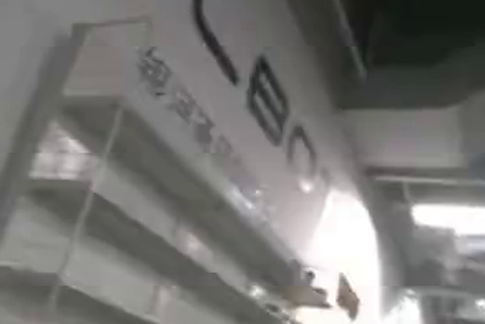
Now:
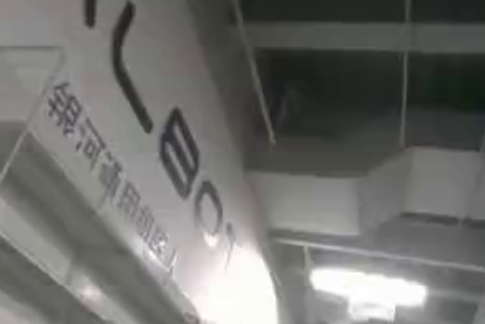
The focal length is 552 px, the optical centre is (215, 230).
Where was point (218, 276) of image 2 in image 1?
[316, 220]
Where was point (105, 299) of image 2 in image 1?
[208, 252]
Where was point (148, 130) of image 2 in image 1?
[235, 82]
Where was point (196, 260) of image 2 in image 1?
[293, 205]
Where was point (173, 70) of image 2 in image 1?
[255, 18]
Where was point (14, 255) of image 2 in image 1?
[124, 218]
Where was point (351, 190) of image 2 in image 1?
[451, 119]
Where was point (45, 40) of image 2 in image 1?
[130, 9]
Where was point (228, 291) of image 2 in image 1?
[328, 234]
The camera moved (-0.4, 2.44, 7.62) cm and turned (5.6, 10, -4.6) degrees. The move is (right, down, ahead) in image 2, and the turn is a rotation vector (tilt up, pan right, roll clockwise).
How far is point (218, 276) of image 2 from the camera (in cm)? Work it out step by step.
Match in image 1: (316, 220)
Lens distortion: small
Without the rotation = (316, 220) rotated by (-5.6, -10, 4.6) degrees = (217, 278)
Shift in y = 278 - 276 = 2 px, too small to triangulate
Depth ~ 497.0 cm
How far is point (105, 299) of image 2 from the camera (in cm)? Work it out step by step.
Match in image 1: (208, 252)
Lens distortion: small
Without the rotation = (208, 252) rotated by (-5.6, -10, 4.6) degrees = (106, 303)
Shift in y = 303 - 299 = 4 px, too small to triangulate
Depth ~ 306.5 cm
